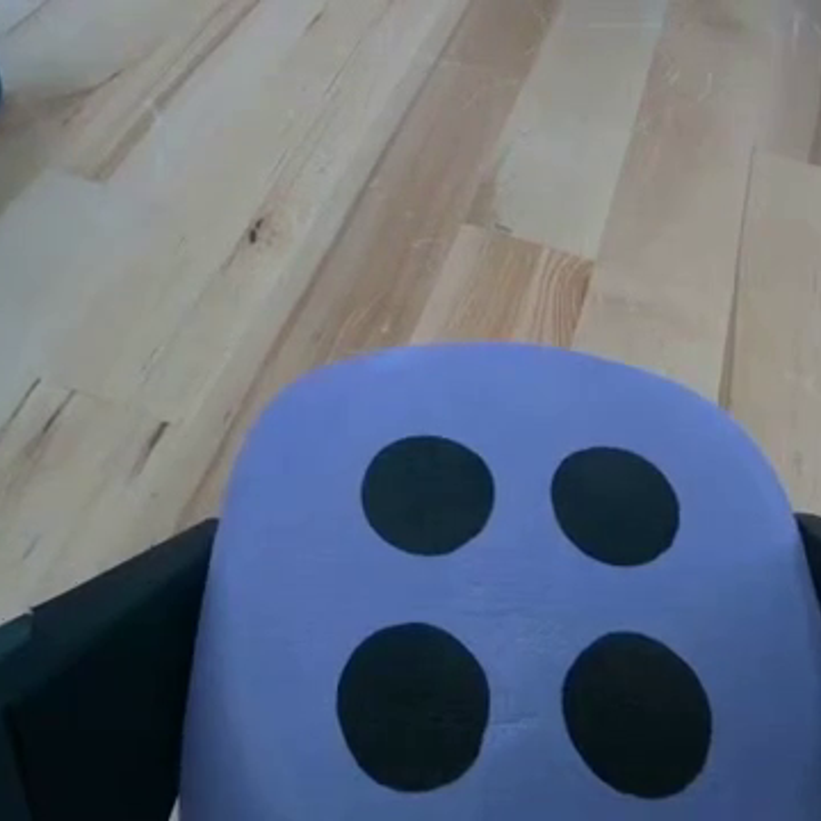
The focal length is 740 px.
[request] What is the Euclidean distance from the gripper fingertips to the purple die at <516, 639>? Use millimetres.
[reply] 25 millimetres
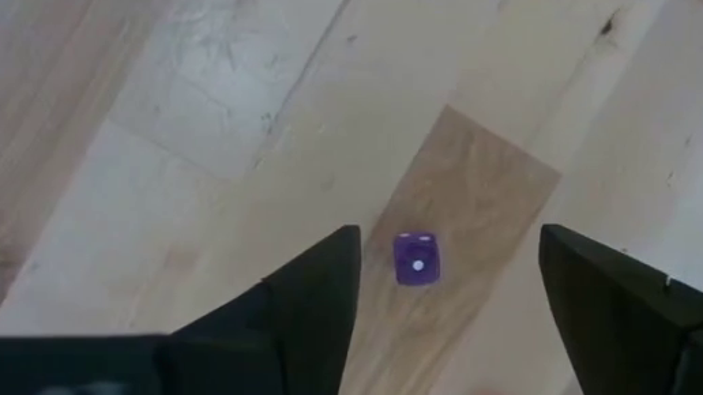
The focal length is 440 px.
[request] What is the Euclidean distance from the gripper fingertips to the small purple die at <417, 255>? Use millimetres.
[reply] 28 millimetres
